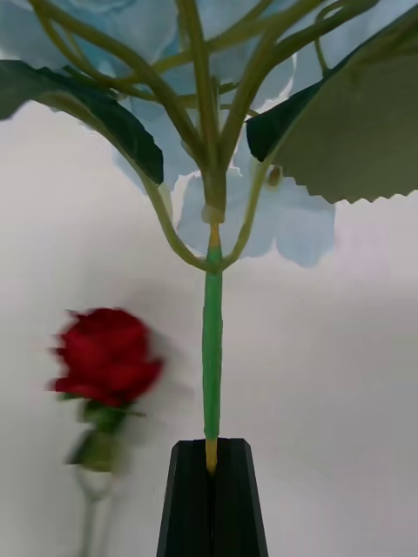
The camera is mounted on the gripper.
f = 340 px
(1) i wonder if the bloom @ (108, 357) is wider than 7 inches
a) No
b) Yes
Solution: a)
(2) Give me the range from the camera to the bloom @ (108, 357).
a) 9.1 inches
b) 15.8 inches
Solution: a)
